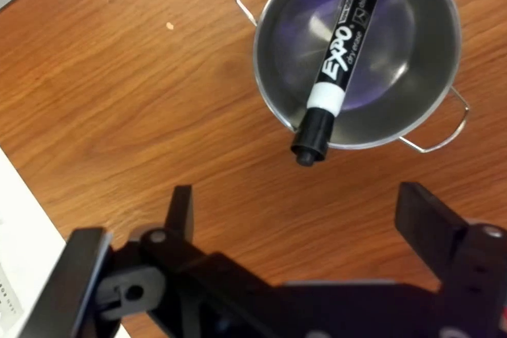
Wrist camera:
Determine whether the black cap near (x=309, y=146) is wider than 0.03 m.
No.

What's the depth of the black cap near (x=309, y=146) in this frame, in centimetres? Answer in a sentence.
The range from the camera to the black cap near (x=309, y=146) is 18.3 cm.

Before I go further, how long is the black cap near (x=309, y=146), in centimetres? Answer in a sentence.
At its longest, the black cap near (x=309, y=146) measures roughly 3.1 cm.

